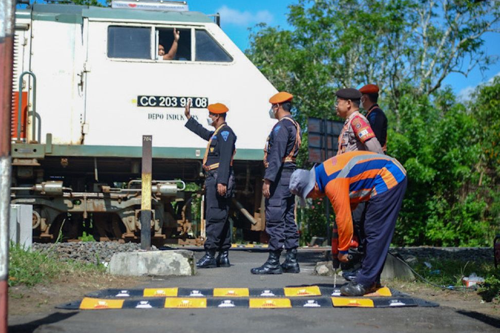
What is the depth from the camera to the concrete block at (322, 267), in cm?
794.5
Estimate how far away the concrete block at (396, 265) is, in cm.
746.5
